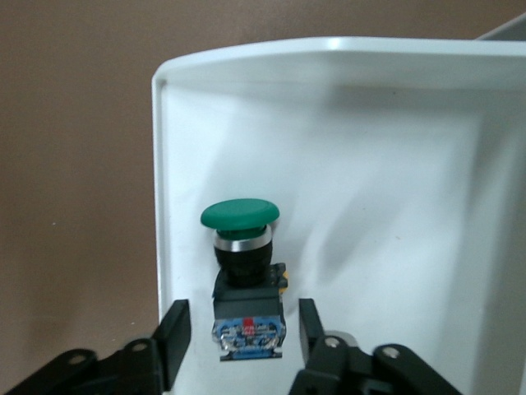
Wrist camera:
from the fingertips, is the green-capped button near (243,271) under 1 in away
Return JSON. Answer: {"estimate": false}
